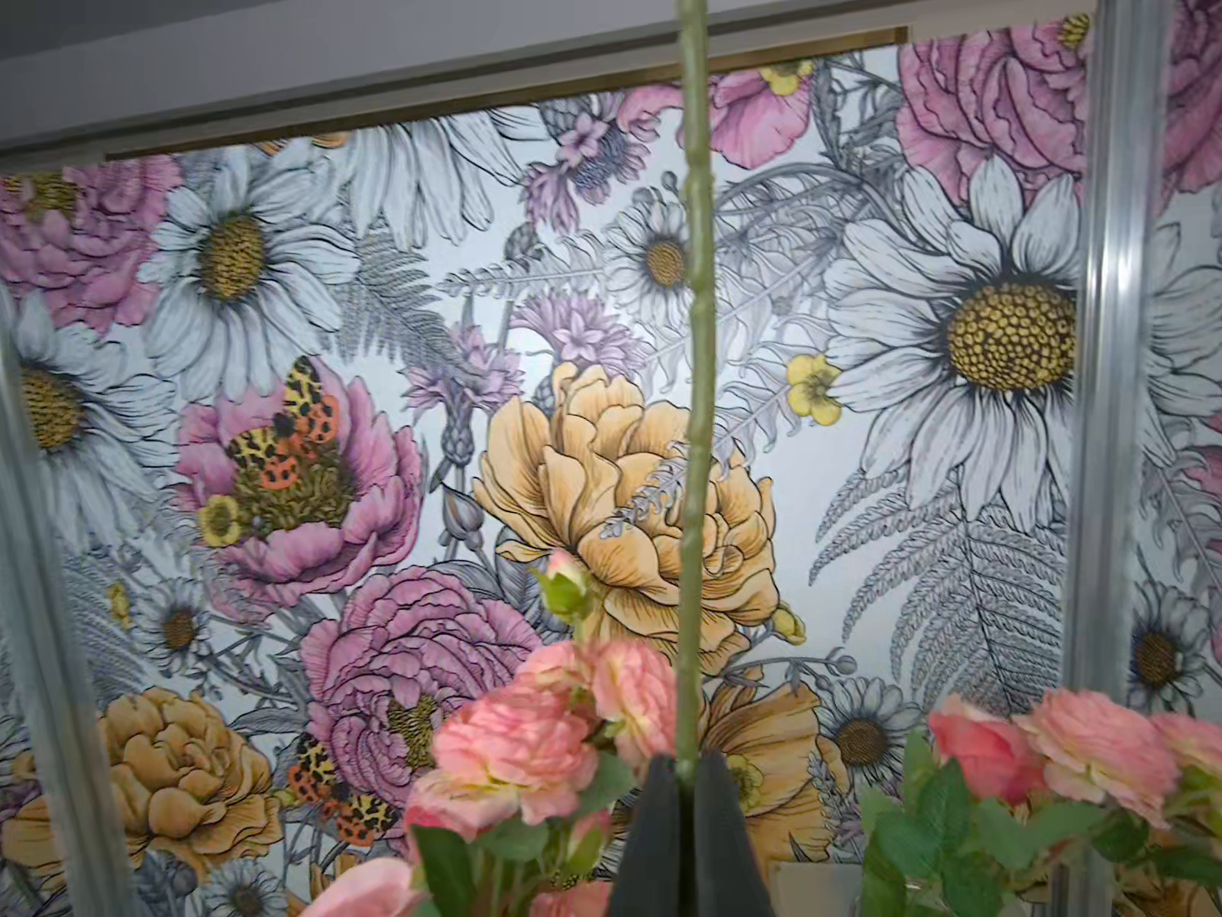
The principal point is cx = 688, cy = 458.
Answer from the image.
- In meters, what is the displacement from the camera's optical center to the pink ruffled bloom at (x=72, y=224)? Use the axes x right, y down, z forward.
= -0.680, -0.266, 0.570
- Report x, y, z in meters for the pink rose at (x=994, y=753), relative to the camera, with axes x right, y down, z forward.
= 0.200, 0.163, 0.328
